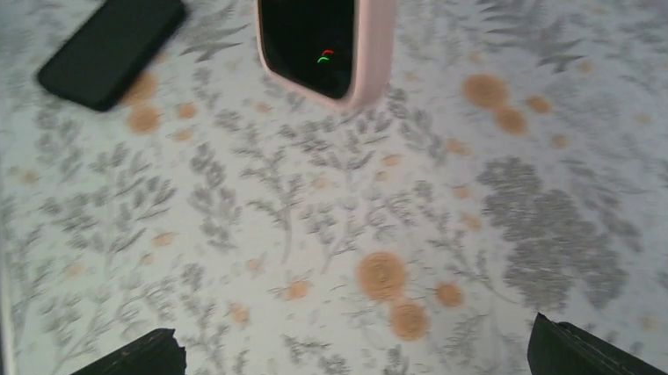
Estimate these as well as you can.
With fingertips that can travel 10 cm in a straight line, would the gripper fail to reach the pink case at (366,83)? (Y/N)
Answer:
N
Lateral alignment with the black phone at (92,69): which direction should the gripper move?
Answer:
Left
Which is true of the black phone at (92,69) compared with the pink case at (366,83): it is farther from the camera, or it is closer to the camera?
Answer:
Farther
